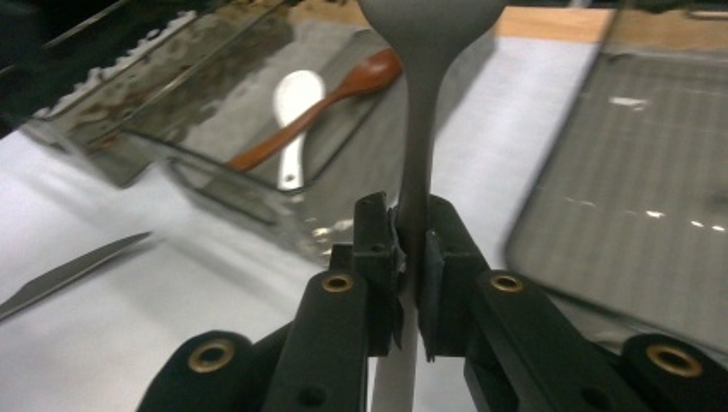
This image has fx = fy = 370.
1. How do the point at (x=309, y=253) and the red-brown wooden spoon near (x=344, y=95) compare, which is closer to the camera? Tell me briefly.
Going with the point at (x=309, y=253).
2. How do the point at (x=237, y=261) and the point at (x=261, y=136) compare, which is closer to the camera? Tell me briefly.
Going with the point at (x=237, y=261).
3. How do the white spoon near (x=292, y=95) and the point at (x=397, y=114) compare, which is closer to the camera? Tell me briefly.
Going with the point at (x=397, y=114).
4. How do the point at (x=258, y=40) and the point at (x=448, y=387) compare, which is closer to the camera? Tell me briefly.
Going with the point at (x=448, y=387).
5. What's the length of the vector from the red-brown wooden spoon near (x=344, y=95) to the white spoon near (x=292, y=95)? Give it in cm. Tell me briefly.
Close to 4.4 cm.
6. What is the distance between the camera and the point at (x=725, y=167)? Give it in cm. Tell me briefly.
20.6 cm.
